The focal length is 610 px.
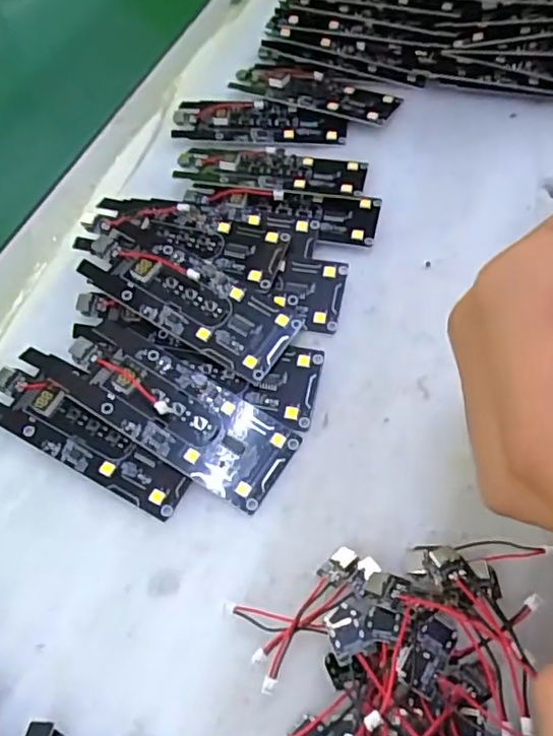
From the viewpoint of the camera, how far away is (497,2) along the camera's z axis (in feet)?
1.059

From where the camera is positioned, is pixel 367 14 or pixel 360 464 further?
pixel 367 14

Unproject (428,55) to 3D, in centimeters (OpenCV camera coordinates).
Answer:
(8.8, -18.1, 35.4)

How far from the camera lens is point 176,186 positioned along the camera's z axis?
1.067ft

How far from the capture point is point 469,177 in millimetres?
322

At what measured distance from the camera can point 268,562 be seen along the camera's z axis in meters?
0.218

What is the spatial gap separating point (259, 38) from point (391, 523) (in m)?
0.306

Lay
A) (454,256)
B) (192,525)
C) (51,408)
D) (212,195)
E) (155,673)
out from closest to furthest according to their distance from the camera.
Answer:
(155,673) → (192,525) → (51,408) → (454,256) → (212,195)

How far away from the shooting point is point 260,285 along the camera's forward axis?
27.6cm

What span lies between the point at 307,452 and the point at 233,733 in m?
0.100

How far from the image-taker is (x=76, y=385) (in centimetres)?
24.8

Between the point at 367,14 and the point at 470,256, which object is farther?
the point at 367,14

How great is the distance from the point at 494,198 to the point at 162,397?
19.8cm

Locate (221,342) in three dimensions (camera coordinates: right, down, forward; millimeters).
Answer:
(-24, -11, 262)

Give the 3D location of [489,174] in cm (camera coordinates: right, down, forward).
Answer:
(11.3, -10.3, 32.3)

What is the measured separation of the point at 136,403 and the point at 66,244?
102 millimetres

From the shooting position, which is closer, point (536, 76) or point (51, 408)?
point (51, 408)

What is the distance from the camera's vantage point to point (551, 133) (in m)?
0.336

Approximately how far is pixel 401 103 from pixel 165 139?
0.459ft

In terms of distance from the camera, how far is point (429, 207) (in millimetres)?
311

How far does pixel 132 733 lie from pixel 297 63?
0.357 metres

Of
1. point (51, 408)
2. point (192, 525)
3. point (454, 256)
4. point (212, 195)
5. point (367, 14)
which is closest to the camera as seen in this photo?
point (192, 525)

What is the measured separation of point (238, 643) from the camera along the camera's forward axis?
0.203 m
